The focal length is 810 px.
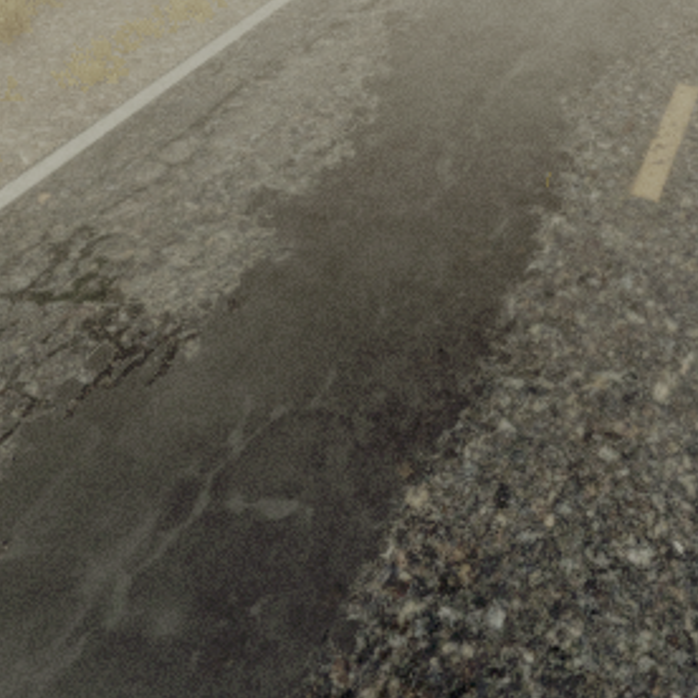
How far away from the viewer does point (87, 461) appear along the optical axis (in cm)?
379

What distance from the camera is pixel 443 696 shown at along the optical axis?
9.33ft

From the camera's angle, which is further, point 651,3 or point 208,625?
point 651,3

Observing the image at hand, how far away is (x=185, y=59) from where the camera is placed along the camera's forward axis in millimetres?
6548

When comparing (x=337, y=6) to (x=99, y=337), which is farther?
(x=337, y=6)

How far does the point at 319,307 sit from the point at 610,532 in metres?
1.89

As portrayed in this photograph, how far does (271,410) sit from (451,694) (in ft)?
4.97

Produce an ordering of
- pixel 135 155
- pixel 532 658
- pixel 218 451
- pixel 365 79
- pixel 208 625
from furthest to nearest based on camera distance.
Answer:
pixel 365 79 > pixel 135 155 > pixel 218 451 > pixel 208 625 > pixel 532 658

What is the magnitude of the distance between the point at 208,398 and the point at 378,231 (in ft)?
4.59

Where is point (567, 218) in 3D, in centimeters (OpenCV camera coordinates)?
(130, -77, 457)

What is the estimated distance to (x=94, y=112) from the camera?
246 inches

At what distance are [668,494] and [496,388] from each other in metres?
0.93

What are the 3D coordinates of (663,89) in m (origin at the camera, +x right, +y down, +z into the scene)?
(2.30, -1.90, 5.49)

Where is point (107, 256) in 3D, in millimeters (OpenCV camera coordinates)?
(-1265, -521, 4807)

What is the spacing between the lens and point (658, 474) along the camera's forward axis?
131 inches

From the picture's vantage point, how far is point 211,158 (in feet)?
17.8

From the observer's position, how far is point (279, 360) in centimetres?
405

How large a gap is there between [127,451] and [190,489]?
378mm

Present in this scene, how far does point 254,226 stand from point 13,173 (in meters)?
1.89

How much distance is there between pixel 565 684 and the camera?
111 inches

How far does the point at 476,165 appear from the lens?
504cm

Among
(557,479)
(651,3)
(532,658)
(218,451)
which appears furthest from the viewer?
(651,3)
